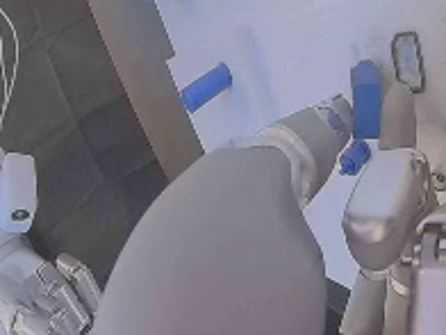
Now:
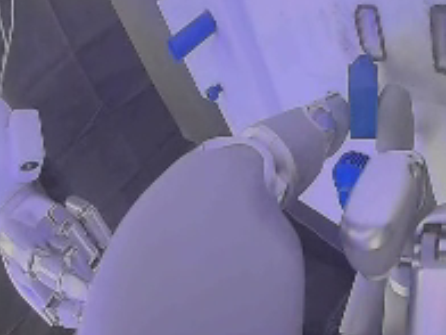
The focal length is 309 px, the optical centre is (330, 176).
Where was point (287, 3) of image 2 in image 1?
[313, 46]
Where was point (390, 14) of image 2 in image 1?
[431, 39]
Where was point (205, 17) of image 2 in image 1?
[220, 69]
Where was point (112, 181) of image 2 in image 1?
[110, 257]
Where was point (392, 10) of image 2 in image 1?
[434, 33]
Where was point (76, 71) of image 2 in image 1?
[77, 142]
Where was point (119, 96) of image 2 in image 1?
[120, 171]
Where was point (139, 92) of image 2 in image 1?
[141, 168]
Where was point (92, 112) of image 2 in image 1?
[92, 185]
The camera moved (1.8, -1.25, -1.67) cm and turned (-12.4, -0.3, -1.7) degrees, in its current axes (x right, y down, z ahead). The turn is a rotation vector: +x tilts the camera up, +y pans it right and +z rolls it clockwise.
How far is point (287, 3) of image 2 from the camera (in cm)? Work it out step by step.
In image 1: (313, 46)
Lens distortion: too large to triangulate
Estimated depth ~ 16.5 cm
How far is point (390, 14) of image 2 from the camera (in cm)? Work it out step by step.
In image 1: (431, 39)
Lens distortion: too large to triangulate
Estimated depth ~ 11.9 cm
